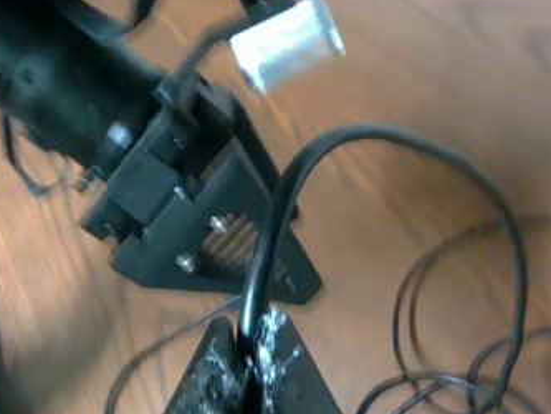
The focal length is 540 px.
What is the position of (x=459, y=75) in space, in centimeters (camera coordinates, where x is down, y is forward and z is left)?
(-13.7, 56.3, -18.9)

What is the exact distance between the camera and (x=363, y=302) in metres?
0.47

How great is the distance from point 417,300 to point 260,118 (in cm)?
26.9

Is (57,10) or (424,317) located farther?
(424,317)

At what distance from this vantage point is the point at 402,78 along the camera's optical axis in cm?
58.1

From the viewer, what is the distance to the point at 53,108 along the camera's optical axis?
0.21 m

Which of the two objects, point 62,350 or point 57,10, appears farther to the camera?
point 62,350

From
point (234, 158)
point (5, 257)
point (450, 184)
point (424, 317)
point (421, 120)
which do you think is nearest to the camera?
point (234, 158)

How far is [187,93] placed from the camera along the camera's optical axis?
236 mm

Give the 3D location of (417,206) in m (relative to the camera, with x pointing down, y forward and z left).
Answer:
(-0.002, 0.498, -0.128)

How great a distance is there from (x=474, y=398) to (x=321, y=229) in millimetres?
186

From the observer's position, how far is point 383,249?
0.48 metres

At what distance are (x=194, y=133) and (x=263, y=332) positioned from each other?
14.1 centimetres

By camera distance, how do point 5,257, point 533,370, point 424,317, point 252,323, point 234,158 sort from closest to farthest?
point 252,323 → point 234,158 → point 533,370 → point 424,317 → point 5,257

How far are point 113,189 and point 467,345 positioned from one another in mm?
325

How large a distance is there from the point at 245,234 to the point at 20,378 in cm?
41.0

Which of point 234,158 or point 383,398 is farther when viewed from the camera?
point 383,398

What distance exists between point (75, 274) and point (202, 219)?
16.18 inches

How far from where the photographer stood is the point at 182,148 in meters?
0.21

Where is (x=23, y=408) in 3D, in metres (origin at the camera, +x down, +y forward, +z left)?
(0.188, 0.497, 0.236)

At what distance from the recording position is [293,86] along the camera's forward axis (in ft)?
2.04

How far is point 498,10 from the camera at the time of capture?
59.4cm

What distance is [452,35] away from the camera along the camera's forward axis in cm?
59.5
